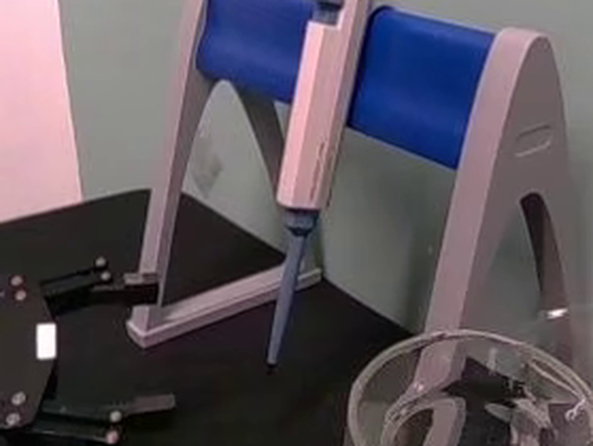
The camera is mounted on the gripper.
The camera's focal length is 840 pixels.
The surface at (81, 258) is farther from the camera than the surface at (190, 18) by 0.198 metres.
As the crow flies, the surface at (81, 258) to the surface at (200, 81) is 0.257 metres.
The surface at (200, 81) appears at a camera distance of 0.595 metres.
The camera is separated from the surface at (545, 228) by 0.429 metres.
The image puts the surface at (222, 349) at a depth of 0.640 metres.
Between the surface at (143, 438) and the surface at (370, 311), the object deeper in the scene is the surface at (370, 311).
